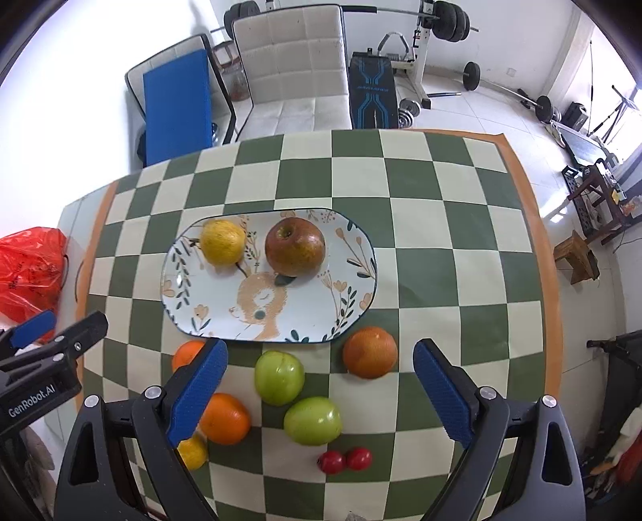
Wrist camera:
Am I right that the oval floral plate seen at <192, 304> is closer to the camera than the red-brown apple seen at <295, 247>, or not?
A) No B) Yes
A
depth of the yellow citrus seen at <223, 242>
A) 56.0 cm B) 12.0 cm C) 121.1 cm D) 25.9 cm
D
What depth would a depth sensor at the camera report for the spot at pixel <435, 90>?
A) 29.5 cm B) 138.4 cm C) 63.9 cm
B
I'd like the distance from the camera to the spot at pixel <521, 260>.
A) 47.8 cm B) 27.4 cm C) 83.4 cm
B
Depth estimate for the spot at pixel <239, 143>, please.
A) 37.8 cm B) 65.6 cm
A
